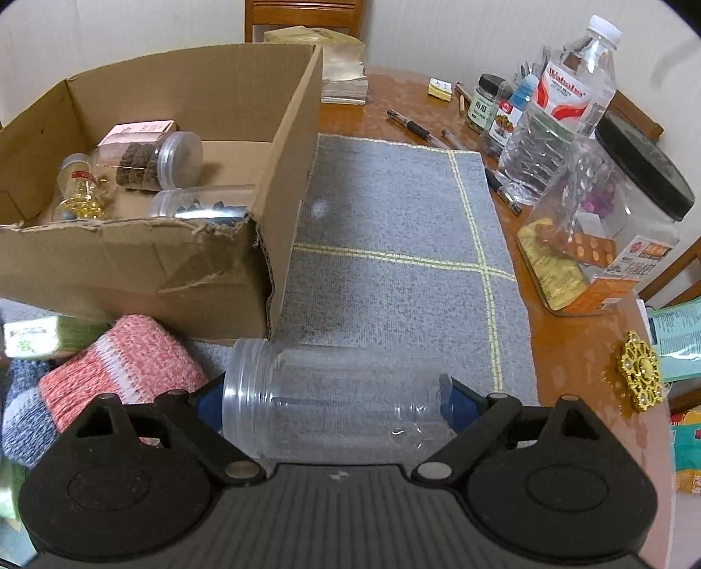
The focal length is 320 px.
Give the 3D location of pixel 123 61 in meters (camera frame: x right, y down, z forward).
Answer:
(-0.206, -0.229, 0.195)

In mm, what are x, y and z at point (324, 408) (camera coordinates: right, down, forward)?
(-5, 39, 115)

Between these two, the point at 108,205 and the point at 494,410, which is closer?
the point at 494,410

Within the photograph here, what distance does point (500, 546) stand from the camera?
0.114 feet

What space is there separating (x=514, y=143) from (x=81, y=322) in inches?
14.91

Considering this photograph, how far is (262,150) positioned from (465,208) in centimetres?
19.6

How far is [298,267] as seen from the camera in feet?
0.712

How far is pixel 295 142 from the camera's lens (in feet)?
0.452

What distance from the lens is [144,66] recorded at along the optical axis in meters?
0.205

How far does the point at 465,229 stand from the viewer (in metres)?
0.253

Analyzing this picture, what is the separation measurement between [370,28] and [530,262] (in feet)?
3.329

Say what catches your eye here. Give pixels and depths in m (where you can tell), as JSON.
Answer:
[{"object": "water bottle", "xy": [561, 109]}, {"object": "gold ornament", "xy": [640, 371]}, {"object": "clear empty plastic jar", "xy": [342, 407]}, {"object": "pink knit roll", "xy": [123, 363], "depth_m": 0.129}, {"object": "black-lidded jar", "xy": [623, 209]}]

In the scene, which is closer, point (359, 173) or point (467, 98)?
point (359, 173)

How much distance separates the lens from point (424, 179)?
0.928 feet

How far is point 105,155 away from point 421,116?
1.241 feet

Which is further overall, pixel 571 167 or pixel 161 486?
pixel 571 167

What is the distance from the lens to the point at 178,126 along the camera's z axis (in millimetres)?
269

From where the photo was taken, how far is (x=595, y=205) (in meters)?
0.170
